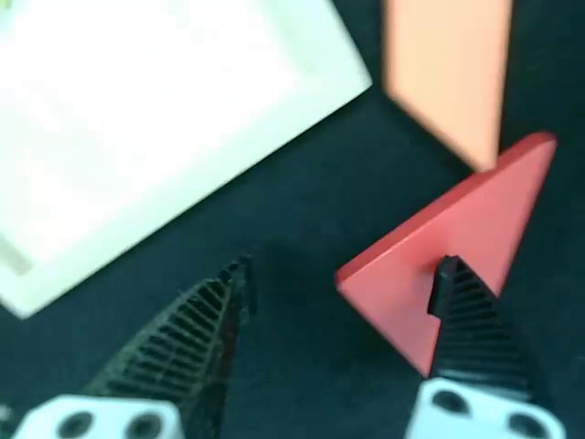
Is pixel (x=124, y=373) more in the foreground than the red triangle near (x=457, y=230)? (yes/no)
yes
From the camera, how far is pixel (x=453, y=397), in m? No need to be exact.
Close to 0.08 meters.
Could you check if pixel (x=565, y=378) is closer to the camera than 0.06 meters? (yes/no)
no
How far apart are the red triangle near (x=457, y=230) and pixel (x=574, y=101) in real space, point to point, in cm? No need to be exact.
Roughly 5 centimeters.
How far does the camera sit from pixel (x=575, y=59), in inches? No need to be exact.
I'd say 4 inches.
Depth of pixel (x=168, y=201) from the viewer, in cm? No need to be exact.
Approximately 12 centimeters.
